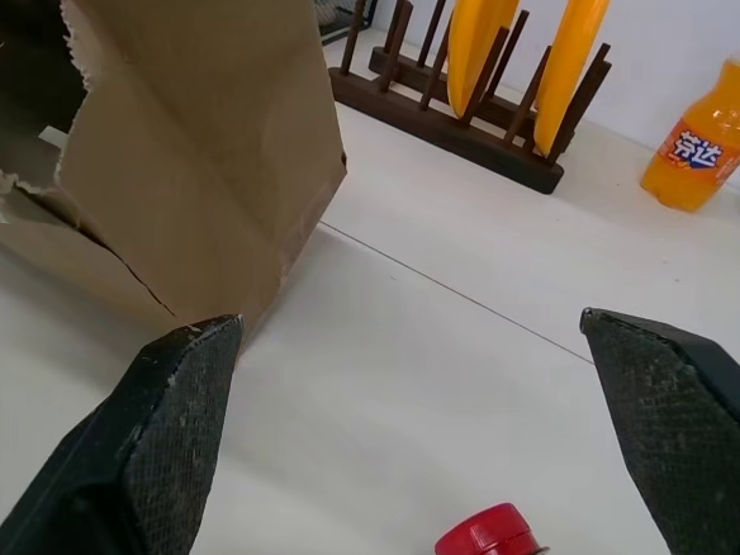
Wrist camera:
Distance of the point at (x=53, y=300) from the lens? About 19.7 cm.
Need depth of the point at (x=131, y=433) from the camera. About 6.1 cm.
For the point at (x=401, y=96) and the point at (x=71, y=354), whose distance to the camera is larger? The point at (x=401, y=96).
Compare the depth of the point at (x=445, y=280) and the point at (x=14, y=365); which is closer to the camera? The point at (x=14, y=365).
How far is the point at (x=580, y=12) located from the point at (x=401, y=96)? About 15.2 cm.
